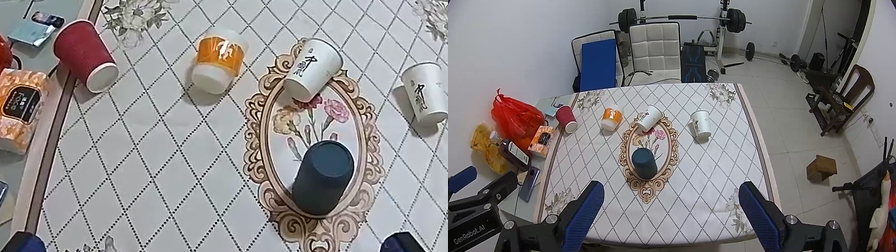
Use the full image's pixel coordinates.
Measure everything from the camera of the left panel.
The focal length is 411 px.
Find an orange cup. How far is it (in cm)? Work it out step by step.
Position in the image: (218, 63)
Opposite edges: (208, 92), (228, 29)
Apparent size = √((228 − 208)² + (92 − 29)²) = 66 px
Real size ≈ 10.2 cm
Distance = focal length × real size ÷ apparent size = 411 × 10.2 ÷ 66 = 63.5 cm
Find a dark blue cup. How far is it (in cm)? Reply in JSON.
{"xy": [323, 179], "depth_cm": 45.9}
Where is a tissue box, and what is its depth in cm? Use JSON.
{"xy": [12, 102], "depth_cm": 59.6}
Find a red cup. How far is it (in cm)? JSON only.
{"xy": [85, 56], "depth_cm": 62.4}
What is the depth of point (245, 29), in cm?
72.6
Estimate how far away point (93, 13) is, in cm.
77.7
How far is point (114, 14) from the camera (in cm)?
76.8
